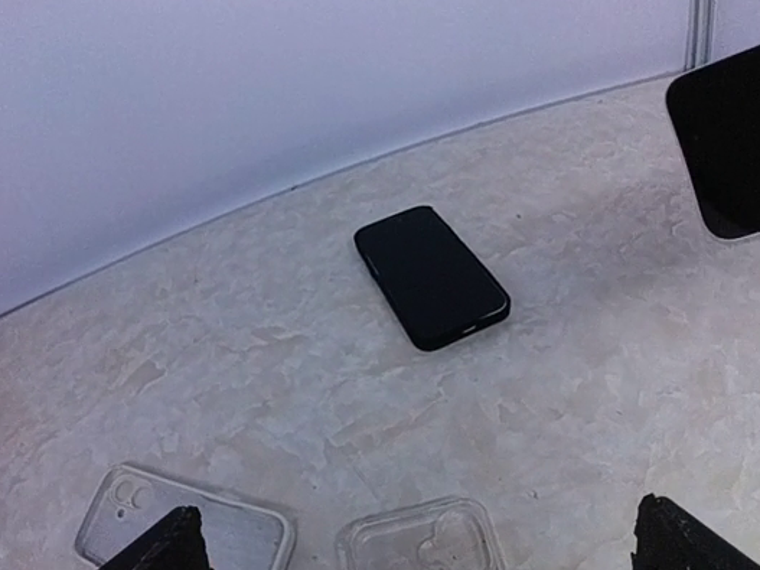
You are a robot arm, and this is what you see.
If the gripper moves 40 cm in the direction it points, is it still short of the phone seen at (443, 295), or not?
no
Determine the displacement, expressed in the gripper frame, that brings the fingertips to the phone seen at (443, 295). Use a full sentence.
In the gripper's frame, the offset from the fingertips to the phone seen at (443, 295) is 0.8 in to the right, 3.2 in down and 10.4 in forward.
